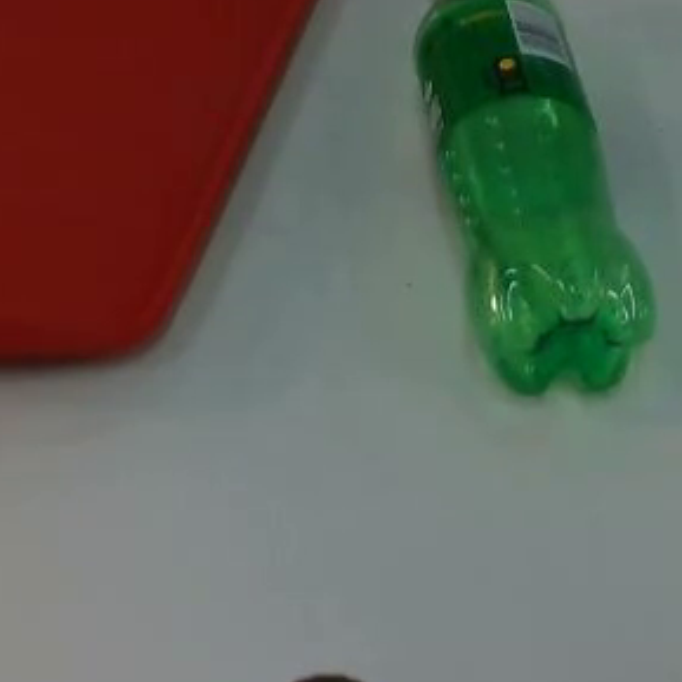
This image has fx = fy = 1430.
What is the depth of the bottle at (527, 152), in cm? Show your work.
Actual size ≈ 5.6 cm
Endpoints: (445, 180), (595, 130)
Size in the image = √((595 - 445)² + (180 - 130)²) = 158 px
Depth = focal length × actual size / size in the image = 1430 × 5.6 / 158 = 50.7 cm
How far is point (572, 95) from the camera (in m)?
0.518
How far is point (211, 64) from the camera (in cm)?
61.1
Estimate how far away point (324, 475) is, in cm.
47.6
